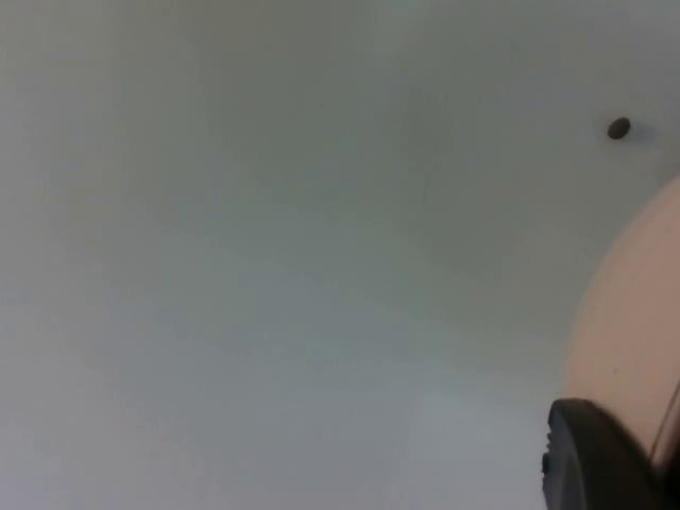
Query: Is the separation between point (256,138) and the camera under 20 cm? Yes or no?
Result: no
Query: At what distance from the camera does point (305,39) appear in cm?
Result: 26.1 cm
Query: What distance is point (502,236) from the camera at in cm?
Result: 26.7 cm
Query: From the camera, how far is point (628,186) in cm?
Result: 26.5 cm
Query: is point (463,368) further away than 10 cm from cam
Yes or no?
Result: yes
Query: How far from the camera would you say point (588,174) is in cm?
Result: 26.5 cm
